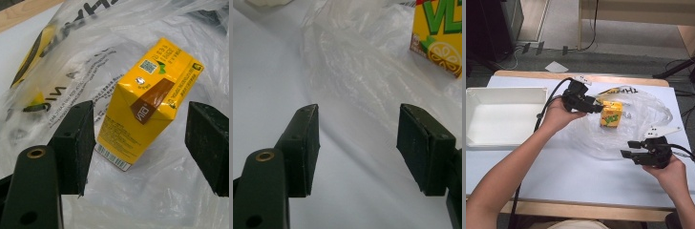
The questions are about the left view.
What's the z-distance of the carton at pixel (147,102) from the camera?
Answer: approximately 120 mm
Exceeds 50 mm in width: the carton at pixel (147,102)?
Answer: no
